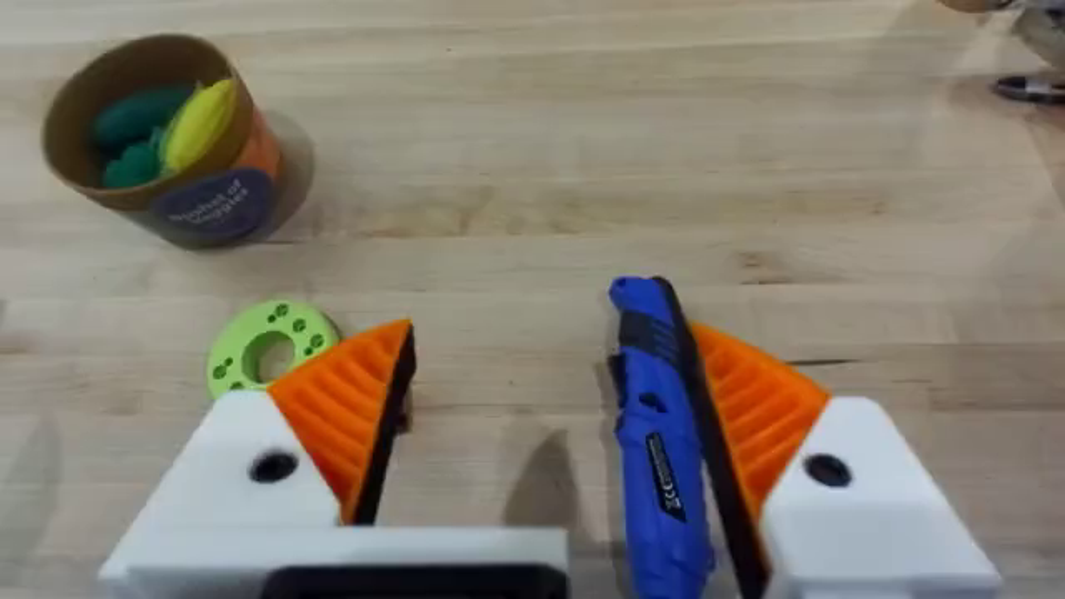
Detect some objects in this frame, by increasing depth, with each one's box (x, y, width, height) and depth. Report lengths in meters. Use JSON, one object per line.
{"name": "blue utility knife", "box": [609, 276, 107, 323], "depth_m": 0.375}
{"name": "yellow toy vegetable", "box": [160, 78, 76, 95], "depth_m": 0.409}
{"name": "green ring", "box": [206, 300, 133, 99], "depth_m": 0.418}
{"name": "green toy vegetable", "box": [102, 128, 59, 60], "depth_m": 0.420}
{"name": "green toy vegetable", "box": [92, 85, 101, 70], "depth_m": 0.445}
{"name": "brown cardboard cup", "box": [42, 35, 223, 193], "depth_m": 0.453}

